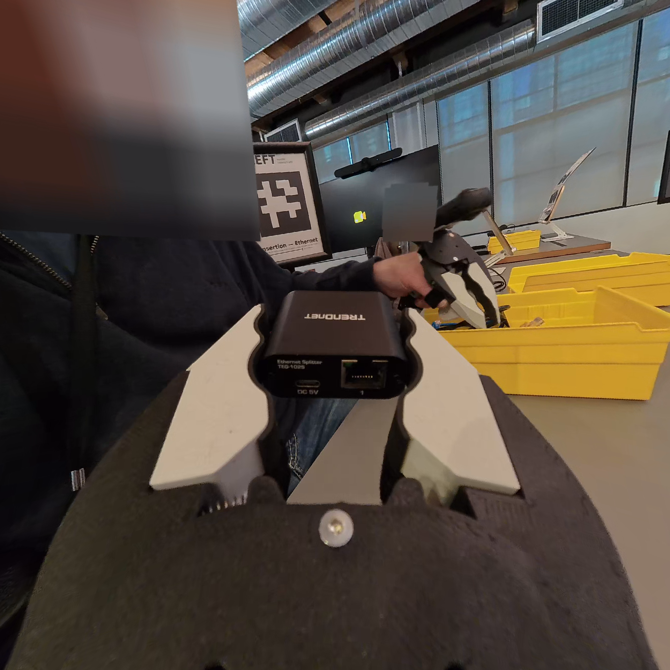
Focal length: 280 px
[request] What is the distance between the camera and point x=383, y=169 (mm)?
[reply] 3618 mm.
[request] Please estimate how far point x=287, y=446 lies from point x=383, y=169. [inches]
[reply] 158.3 in.
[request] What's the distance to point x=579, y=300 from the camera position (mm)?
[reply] 481 mm.
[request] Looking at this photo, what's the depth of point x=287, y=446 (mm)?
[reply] 379 mm.
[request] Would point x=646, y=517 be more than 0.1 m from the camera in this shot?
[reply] Yes.
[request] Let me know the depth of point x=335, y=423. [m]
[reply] 0.438 m.
